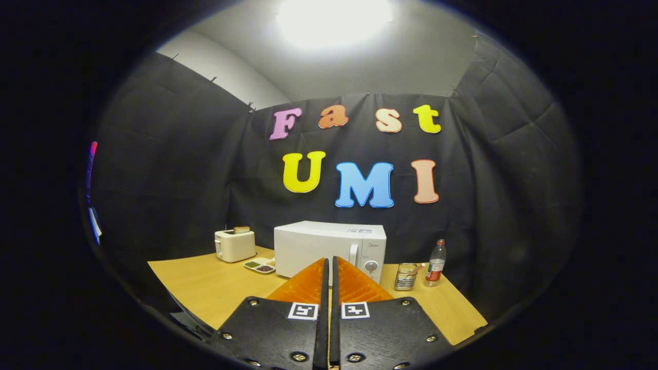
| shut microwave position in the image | column 329, row 246 |
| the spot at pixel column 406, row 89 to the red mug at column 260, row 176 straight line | Not found. |
